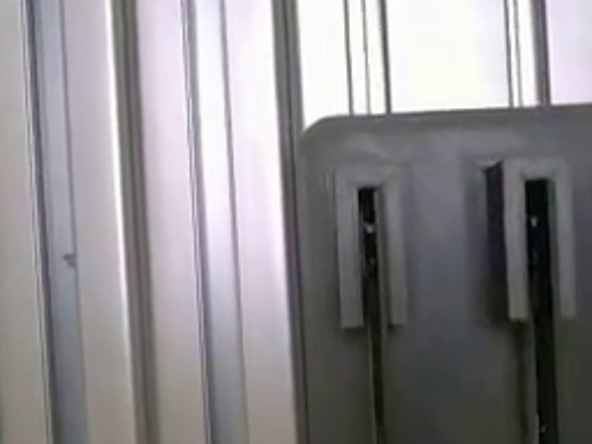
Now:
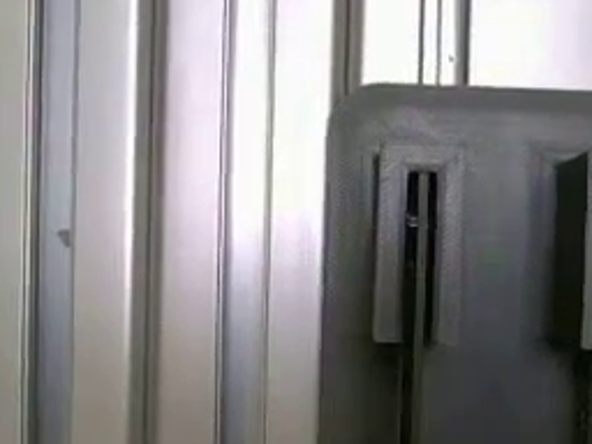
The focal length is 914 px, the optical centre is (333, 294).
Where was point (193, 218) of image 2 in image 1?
[173, 236]
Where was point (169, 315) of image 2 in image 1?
[160, 318]
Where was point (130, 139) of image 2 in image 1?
[117, 175]
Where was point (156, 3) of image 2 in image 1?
[129, 61]
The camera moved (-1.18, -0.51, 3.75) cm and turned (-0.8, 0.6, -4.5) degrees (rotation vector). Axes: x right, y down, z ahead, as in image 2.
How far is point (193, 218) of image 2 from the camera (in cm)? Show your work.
Match in image 1: (173, 236)
Lens distortion: small
Corrected for the turn = (173, 236) rotated by (0.8, -0.6, 4.5) degrees = (169, 210)
Shift in x = 169 - 193 = -24 px
Pixels from centre = 169 - 333 = -164 px
Depth = (focal length * move right - pixels from centre * move ahead) / shift = (914 * (-1.18) - (-164) * 3.75) / (-24) = (-1078.52 - (-615)) / (-24) = -463.52 / (-24) = 19.3 cm
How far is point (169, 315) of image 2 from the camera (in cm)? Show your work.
Match in image 1: (160, 318)
Lens distortion: small
Corrected for the turn = (160, 318) rotated by (0.8, -0.6, 4.5) degrees = (149, 291)
Shift in y = 291 - 315 = -24 px
Pixels from centre = 291 - 294 = -3 px
Depth = (focal length * move down - pixels from centre * move ahead) / shift = (914 * (-0.51) - (-3) * 3.75) / (-24) = (-466.14 - (-11.25)) / (-24) = -454.89 / (-24) = 19.0 cm
